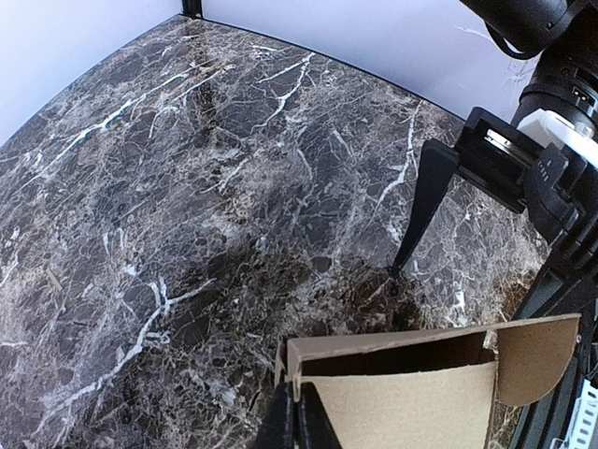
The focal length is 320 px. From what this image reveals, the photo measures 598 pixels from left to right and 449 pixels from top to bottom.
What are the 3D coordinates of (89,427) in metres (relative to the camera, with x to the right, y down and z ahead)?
(-0.164, 0.163, 0.189)

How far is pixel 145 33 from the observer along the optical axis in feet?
1.508

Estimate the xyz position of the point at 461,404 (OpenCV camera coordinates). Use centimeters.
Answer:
(8.1, 8.5, 12.2)

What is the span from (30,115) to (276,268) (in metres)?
0.452

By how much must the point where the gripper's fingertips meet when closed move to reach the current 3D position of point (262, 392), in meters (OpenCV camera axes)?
(-0.024, 0.071, 0.127)

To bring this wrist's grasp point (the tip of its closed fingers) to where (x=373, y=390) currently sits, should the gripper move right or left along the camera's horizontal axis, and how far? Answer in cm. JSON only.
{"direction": "right", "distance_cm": 3.3}

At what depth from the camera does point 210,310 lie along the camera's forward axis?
9.77 inches

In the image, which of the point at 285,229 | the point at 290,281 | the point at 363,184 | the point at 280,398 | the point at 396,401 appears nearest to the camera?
the point at 280,398

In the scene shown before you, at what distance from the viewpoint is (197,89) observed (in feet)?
1.239

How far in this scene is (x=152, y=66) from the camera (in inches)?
15.89

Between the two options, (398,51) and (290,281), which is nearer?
(290,281)

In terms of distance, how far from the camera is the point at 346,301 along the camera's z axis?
259mm

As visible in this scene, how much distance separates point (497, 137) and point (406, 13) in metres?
0.353

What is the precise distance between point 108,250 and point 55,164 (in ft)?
0.513

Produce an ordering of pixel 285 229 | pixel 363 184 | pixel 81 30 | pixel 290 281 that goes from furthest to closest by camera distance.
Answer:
1. pixel 81 30
2. pixel 363 184
3. pixel 285 229
4. pixel 290 281

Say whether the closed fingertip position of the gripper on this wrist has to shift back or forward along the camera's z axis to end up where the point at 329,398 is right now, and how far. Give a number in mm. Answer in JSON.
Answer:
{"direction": "forward", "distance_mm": 28}

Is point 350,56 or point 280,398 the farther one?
point 350,56

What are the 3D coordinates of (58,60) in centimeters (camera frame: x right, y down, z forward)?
(-36.9, -26.2, 36.8)

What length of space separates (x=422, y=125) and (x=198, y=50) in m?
0.342

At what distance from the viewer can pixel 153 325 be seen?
238mm

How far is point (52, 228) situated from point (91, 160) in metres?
0.092

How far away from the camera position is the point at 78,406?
196mm

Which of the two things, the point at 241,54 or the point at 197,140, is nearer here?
the point at 197,140

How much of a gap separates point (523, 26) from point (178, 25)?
542 mm

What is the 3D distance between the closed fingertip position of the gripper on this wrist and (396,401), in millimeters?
58

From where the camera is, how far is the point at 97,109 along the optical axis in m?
0.356

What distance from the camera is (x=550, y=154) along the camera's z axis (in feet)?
0.241
